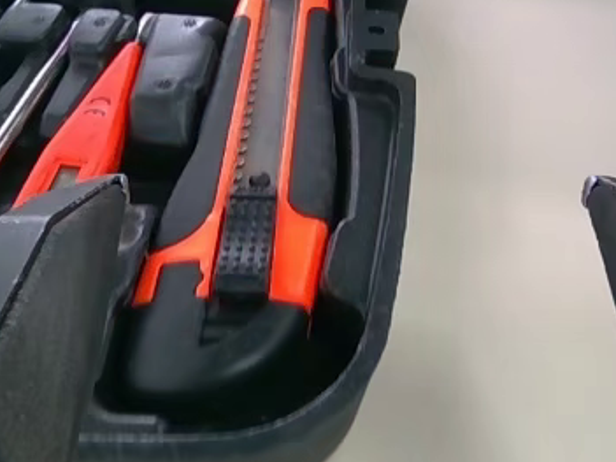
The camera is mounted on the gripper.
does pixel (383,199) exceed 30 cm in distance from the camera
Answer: Nope.
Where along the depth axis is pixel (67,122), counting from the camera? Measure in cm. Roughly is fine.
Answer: 17 cm.
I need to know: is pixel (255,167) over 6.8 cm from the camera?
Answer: Yep.
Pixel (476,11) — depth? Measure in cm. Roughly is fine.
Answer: 25 cm.
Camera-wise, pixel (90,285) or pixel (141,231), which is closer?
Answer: Pixel (90,285).
